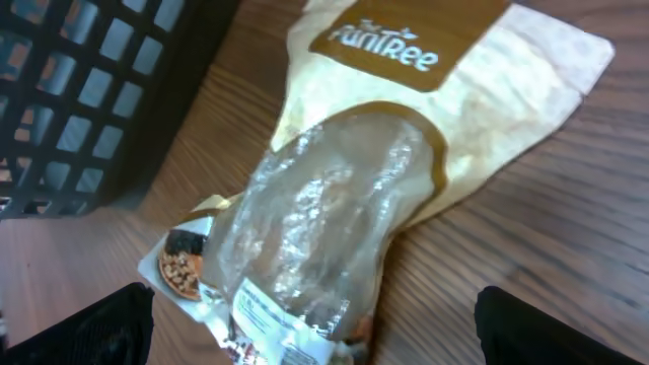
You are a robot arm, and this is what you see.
Does reaching the packet mean moving the hand left or right? Tell me briefly. Right, no doubt.
how far forward along the tool axis is the packet relative to the finger tips
Tell me briefly. Roughly 5.8 centimeters.
